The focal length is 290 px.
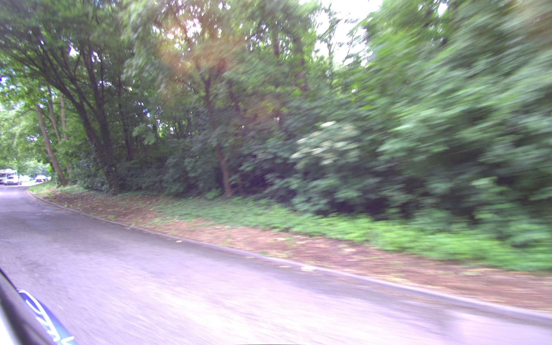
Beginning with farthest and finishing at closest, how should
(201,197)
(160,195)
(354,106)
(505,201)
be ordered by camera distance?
(160,195) > (201,197) > (354,106) > (505,201)

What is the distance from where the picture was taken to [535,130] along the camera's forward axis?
490 centimetres

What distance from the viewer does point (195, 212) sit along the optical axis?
29.4 ft

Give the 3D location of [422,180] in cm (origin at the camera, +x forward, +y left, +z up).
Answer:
(595, -313, -17)

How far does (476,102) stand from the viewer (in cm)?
424

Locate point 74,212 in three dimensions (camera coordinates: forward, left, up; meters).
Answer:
(12.69, 8.72, -1.77)

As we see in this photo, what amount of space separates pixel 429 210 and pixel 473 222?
2.37 ft

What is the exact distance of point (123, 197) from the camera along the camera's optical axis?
14.4 metres

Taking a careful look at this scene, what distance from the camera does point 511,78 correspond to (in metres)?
4.49

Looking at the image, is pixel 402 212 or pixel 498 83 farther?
pixel 402 212

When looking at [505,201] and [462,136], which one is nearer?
[505,201]

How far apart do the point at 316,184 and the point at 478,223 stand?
342cm

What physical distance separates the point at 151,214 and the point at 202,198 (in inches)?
73.9

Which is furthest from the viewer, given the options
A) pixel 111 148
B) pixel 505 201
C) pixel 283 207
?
pixel 111 148

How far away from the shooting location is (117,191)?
49.6 ft

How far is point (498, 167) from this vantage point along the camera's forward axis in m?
4.56

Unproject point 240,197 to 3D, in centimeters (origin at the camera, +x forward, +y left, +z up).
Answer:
(917, 101, -80)

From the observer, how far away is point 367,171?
6.29 meters

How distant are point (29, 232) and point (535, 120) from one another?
11.5m

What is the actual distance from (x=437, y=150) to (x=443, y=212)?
1061 mm

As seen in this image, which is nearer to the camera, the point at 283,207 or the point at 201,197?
the point at 283,207

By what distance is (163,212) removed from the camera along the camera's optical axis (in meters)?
9.94

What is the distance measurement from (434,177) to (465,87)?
1.55 metres
